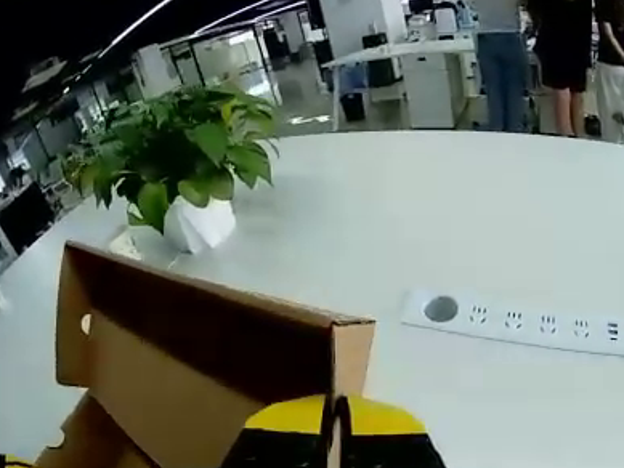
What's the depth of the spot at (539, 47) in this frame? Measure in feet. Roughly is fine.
5
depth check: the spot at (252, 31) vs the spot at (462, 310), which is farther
spot at (252, 31)
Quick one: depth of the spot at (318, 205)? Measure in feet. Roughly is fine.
2
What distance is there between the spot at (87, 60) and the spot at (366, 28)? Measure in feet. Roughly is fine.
16
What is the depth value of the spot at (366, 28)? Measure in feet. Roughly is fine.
15
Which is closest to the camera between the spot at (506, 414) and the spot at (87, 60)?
spot at (506, 414)
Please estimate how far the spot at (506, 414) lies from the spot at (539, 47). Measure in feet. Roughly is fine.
8
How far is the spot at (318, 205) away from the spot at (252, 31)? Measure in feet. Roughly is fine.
20
